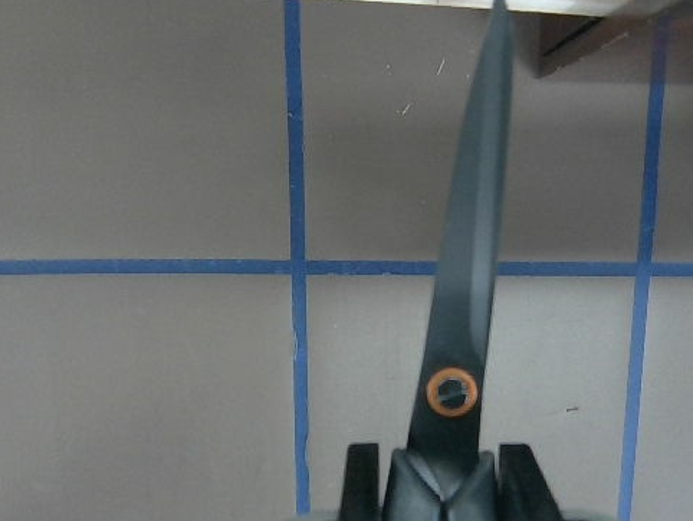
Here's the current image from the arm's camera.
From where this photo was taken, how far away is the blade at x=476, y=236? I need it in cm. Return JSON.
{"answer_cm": 14.7}
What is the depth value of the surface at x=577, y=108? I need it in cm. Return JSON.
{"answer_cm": 44.7}
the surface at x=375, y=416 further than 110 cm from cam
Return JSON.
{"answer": false}
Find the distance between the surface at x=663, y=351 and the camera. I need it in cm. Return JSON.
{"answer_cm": 46.7}
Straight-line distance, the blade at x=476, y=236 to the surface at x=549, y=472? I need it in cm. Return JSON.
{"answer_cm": 39.0}
